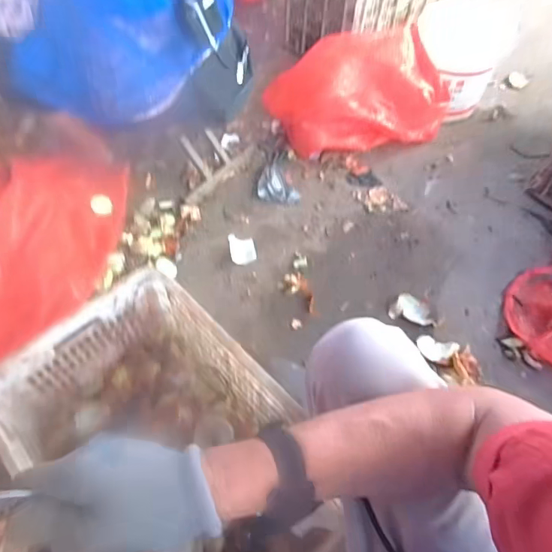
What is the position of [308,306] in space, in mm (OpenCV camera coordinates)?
(68, 73, 1012)

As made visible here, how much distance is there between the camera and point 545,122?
1.38m

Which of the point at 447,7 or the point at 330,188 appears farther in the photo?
the point at 447,7

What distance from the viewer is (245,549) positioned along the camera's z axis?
2.177 feet

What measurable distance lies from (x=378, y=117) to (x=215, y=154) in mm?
453

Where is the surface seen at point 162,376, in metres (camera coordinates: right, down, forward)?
(-0.217, 0.191, 0.806)

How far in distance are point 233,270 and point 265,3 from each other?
1238mm

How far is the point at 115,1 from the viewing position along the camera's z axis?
0.79 metres

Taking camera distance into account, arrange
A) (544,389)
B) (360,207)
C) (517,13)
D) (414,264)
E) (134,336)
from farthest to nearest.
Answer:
(517,13) → (360,207) → (414,264) → (544,389) → (134,336)

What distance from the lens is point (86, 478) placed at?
28.2cm

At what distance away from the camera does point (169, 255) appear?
1.07 metres

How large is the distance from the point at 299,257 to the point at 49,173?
67.4 cm

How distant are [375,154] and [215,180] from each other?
18.58 inches

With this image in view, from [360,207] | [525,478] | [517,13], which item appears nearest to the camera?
[525,478]

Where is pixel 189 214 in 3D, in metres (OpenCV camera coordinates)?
(-0.234, -0.160, 1.149)

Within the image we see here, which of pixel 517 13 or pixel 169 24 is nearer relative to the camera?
pixel 169 24

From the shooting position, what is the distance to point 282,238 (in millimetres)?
1106

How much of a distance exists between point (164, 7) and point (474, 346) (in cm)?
92.4

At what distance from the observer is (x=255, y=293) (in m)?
1.03

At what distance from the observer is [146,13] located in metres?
0.82

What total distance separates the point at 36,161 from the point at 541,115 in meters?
1.46

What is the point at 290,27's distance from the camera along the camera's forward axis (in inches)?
60.23

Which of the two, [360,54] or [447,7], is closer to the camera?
[360,54]
